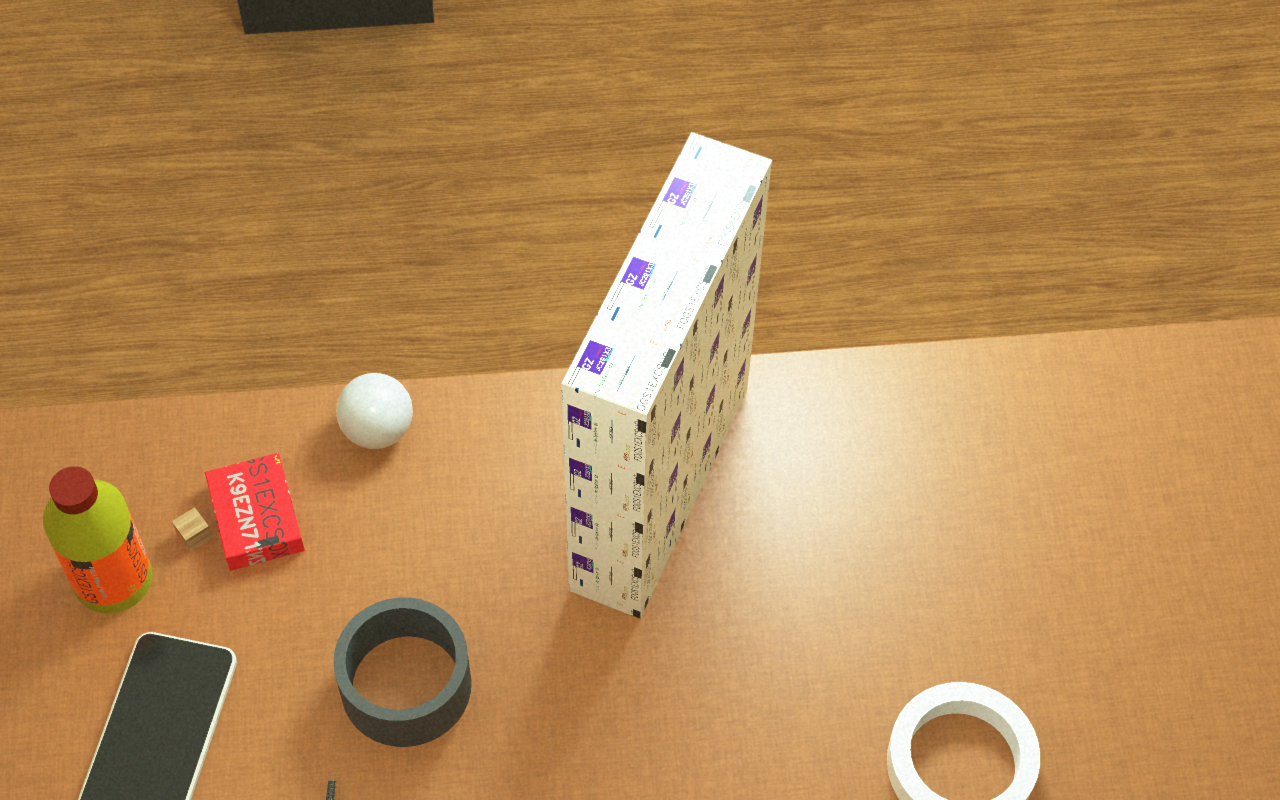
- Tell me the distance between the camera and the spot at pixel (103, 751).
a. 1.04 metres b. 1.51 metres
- b
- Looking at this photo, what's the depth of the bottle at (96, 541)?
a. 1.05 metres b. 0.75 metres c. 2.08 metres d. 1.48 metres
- d
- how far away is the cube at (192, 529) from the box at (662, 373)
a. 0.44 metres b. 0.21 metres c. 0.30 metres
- a
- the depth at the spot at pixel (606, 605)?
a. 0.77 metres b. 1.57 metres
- b
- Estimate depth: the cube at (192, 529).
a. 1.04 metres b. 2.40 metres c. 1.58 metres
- c
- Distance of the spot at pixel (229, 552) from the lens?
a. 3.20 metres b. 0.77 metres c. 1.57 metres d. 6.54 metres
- c
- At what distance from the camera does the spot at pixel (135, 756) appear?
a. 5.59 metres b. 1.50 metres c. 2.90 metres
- b
